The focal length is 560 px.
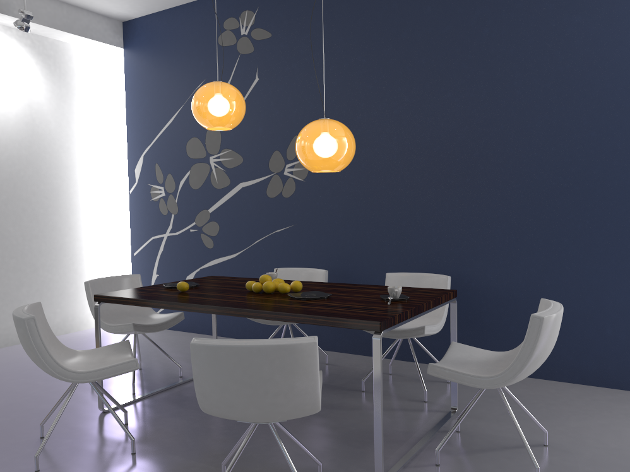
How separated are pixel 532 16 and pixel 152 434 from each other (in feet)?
12.6

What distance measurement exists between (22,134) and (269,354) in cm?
481

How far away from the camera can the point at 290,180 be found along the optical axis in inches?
208

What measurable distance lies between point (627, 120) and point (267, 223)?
10.3 ft

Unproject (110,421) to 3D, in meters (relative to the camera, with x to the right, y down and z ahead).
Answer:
(-1.28, 1.17, 3.51)

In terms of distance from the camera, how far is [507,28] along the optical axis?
4195mm

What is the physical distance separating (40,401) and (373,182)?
121 inches

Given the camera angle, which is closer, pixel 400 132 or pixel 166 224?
pixel 400 132

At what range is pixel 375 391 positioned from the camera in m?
2.59

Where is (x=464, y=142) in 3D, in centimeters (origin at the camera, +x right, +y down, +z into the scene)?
(117, -73, 441)

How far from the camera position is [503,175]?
4.26m

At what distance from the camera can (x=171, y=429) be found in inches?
133

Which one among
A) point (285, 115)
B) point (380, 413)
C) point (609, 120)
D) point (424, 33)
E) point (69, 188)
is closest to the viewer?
point (380, 413)

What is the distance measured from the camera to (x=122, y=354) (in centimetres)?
329

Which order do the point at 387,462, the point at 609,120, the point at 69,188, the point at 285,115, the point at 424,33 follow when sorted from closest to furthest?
the point at 387,462
the point at 609,120
the point at 424,33
the point at 285,115
the point at 69,188

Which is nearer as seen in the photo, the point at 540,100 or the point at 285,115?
the point at 540,100

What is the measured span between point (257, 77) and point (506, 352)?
3.59 meters

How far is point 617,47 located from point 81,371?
3941mm

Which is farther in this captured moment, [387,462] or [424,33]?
[424,33]

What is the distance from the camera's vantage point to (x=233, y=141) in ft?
18.5

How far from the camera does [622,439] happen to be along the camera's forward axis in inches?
122

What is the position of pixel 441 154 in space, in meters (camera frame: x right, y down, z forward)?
(1.02, -0.66, 4.51)

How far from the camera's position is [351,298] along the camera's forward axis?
3264 mm
